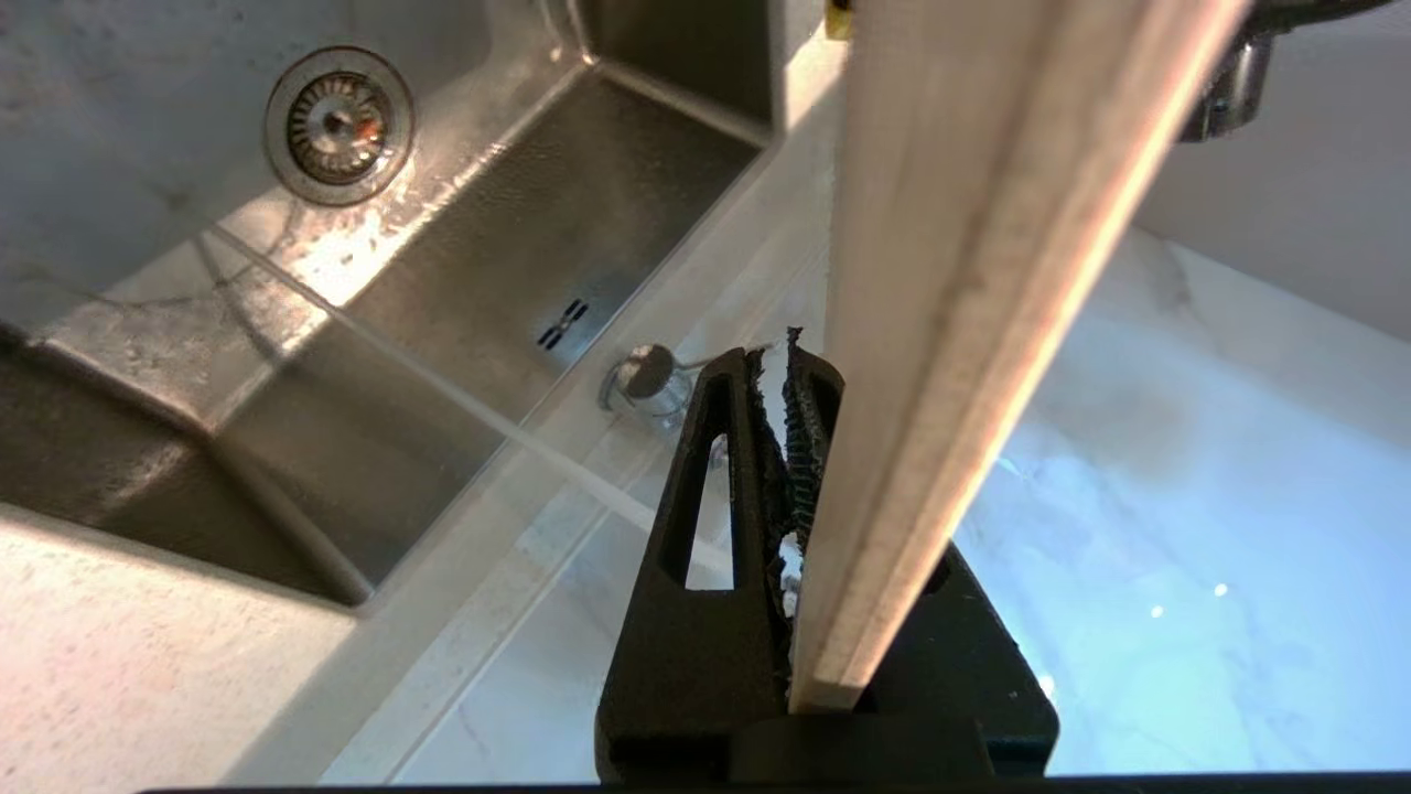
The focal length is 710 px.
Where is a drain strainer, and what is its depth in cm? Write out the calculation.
Pixel: (340, 100)
Edges: (338, 47), (338, 204)
Apparent size = 204 - 47 = 157 px
True size ≈ 11.2 cm
Distance = focal length * true size / apparent size = 710 * 11.2 / 157 = 50.6 cm
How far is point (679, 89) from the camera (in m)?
0.647
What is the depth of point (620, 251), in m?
0.595
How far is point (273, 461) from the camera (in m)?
0.535
